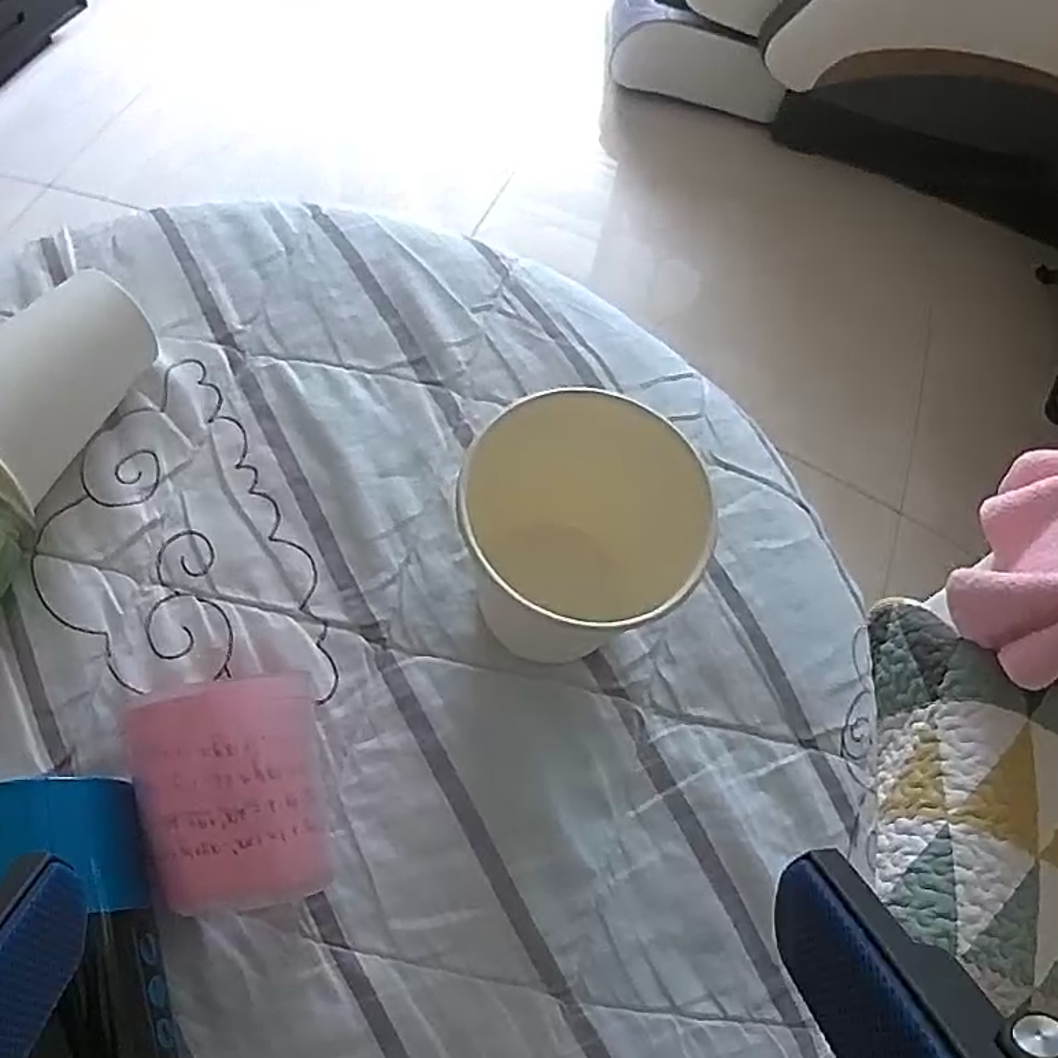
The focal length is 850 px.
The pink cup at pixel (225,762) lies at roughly 0.245 m from the camera.
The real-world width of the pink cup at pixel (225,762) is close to 0.057 m.
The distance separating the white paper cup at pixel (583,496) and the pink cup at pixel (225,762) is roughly 0.132 m.
